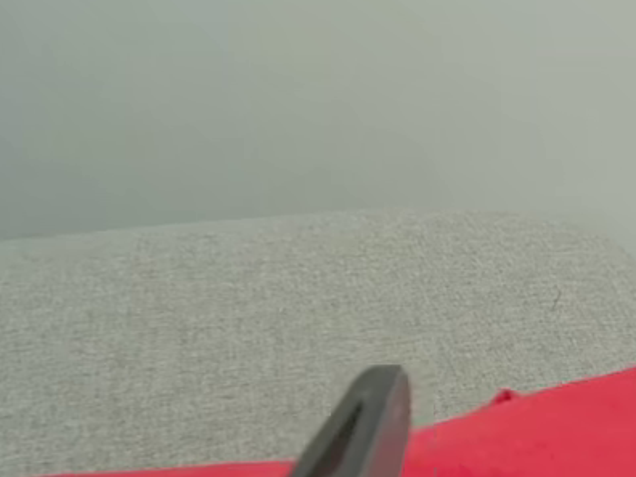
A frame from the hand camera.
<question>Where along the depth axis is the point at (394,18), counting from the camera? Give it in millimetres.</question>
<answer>614 mm</answer>
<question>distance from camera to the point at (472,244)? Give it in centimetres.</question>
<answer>39.2 cm</answer>
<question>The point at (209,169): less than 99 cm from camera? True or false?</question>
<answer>true</answer>
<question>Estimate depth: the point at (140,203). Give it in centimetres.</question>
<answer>69.3 cm</answer>
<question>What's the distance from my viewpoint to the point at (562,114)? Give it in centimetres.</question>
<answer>67.7 cm</answer>
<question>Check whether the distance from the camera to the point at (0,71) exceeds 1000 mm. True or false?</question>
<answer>false</answer>
